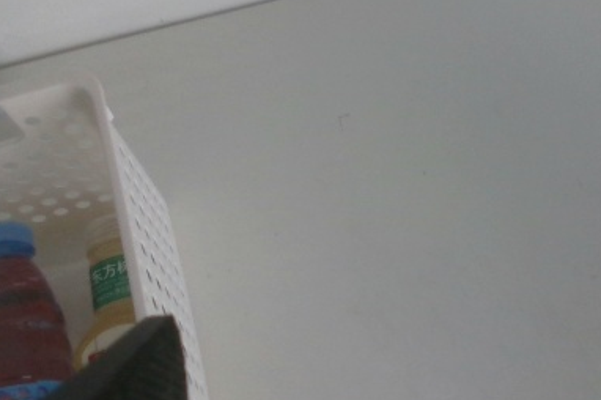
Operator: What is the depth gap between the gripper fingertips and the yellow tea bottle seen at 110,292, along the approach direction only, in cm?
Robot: 28.1
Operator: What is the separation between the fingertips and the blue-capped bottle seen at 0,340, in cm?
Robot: 31.5
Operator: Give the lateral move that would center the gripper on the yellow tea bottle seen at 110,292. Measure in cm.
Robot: left 17.0
